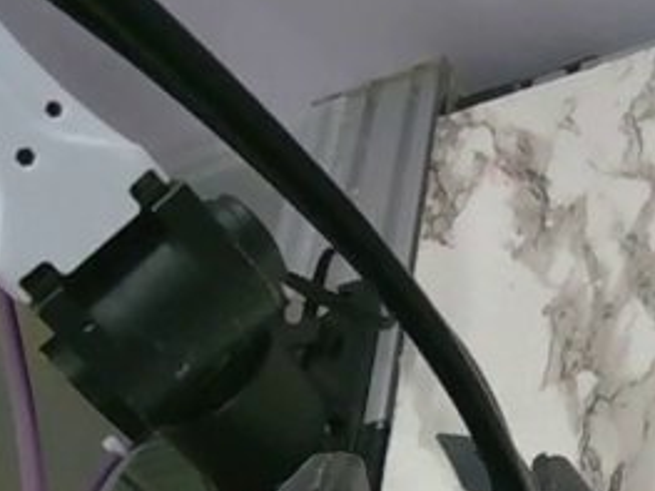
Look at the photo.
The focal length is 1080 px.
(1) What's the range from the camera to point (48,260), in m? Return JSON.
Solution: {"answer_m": 0.372}
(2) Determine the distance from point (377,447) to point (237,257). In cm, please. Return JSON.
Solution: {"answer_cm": 12.1}
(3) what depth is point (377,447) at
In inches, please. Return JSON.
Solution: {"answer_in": 18.2}
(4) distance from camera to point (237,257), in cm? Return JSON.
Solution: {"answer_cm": 38.9}
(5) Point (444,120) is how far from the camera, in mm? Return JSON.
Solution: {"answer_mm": 627}
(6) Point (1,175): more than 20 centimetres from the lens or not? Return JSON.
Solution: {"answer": true}
